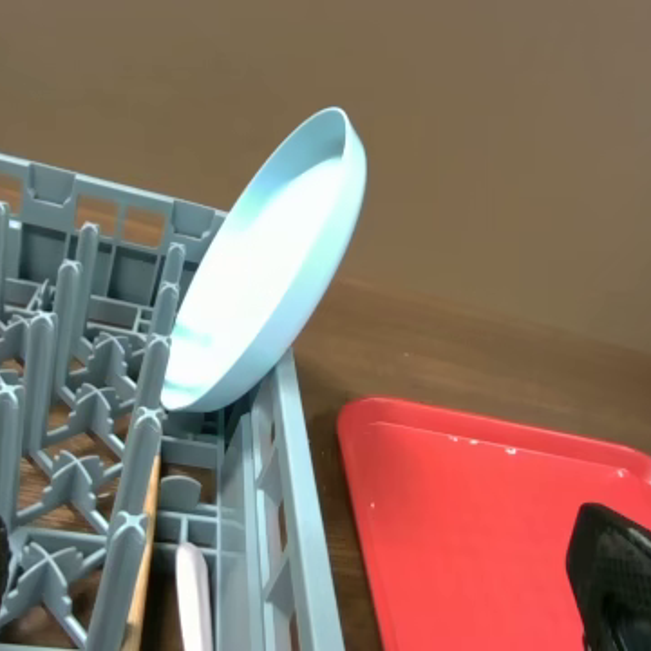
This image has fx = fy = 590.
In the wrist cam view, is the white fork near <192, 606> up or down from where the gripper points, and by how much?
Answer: down 5.5 inches
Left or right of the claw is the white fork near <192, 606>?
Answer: left
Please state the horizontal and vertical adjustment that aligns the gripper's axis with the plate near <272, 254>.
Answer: left 0.4 inches and down 1.6 inches
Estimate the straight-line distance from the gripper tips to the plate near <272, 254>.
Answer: ~10.3 inches
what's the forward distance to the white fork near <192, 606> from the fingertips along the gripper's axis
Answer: ~3.8 inches
